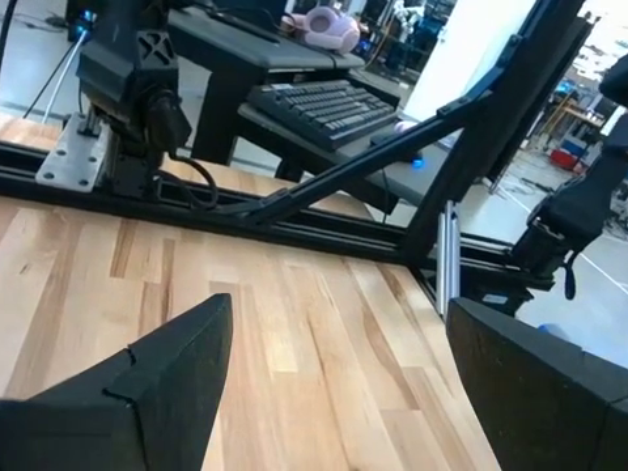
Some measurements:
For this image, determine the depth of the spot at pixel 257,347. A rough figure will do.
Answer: 0.36 m
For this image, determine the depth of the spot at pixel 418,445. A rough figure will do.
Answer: 0.33 m
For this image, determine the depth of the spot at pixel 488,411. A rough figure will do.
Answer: 0.09 m
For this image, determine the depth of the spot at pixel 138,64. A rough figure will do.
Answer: 0.35 m
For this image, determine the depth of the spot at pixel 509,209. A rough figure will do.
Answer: 3.81 m
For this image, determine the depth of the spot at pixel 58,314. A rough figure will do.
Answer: 0.31 m
